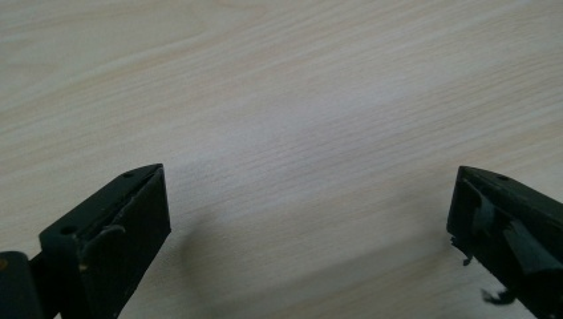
Q: Has the surface at [186, 71] got more than 6 centimeters of space between it and the camera?
A: yes
Q: If you stretched a string from the surface at [505, 110] straight to the surface at [120, 59], how long would it be?
A: 16.7 centimeters
Q: The surface at [182, 299] from the surface at [487, 113], distance?
A: 13.2 centimeters
Q: What's the depth to the surface at [487, 113]?
A: 11.2 centimeters
Q: How far is the surface at [182, 299] from me, looking through this camera?
A: 9.6 centimeters
